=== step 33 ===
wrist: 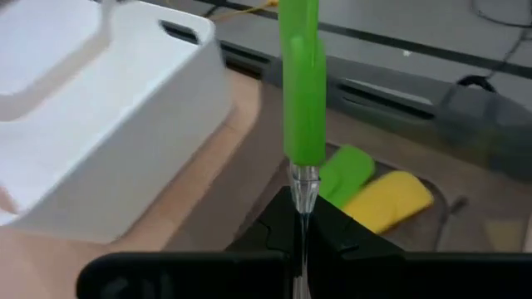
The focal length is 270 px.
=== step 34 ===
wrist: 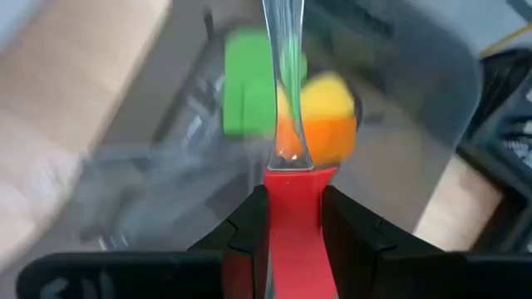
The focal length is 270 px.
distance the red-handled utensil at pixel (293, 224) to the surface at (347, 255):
3.0 cm.
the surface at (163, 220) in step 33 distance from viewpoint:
21.9 cm.
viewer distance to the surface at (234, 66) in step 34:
16.1 cm.
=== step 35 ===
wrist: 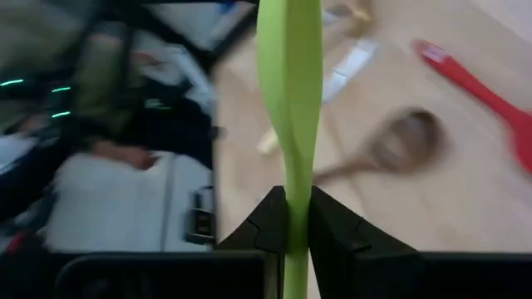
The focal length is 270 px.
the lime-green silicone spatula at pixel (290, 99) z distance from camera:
8.7 cm.
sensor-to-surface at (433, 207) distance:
23.6 cm.
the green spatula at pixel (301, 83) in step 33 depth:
7.6 cm.
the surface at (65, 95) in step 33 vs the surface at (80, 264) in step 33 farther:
The surface at (65, 95) in step 33.
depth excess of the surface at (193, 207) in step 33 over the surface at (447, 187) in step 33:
3.9 cm.
